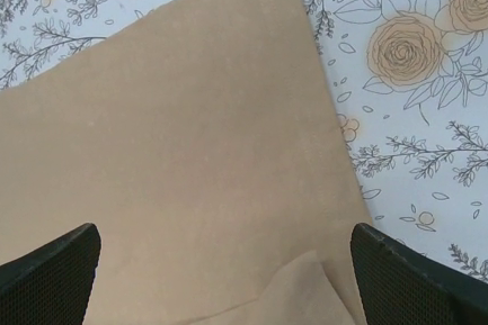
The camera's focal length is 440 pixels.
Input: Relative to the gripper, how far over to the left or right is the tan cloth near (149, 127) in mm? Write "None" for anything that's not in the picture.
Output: left 52 mm
